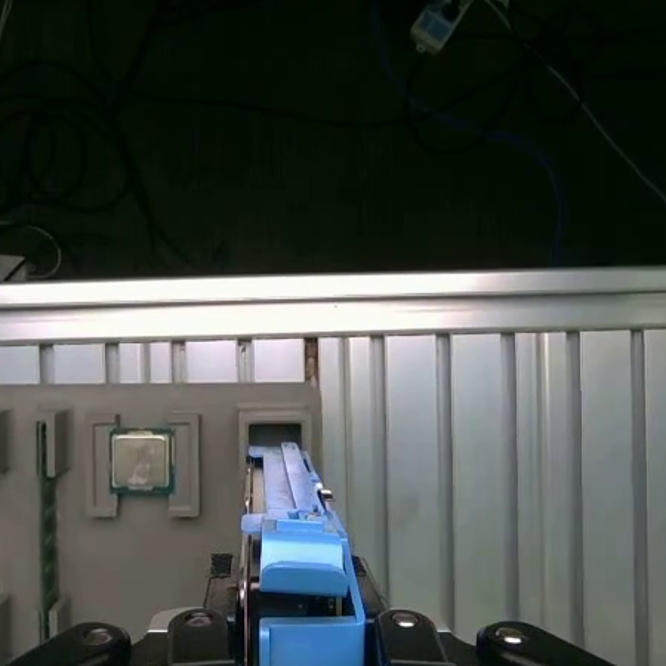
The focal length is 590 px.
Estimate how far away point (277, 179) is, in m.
1.19
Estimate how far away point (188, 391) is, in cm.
34.4
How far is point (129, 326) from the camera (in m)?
0.35
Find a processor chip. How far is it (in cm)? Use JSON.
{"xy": [141, 458], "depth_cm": 33.1}
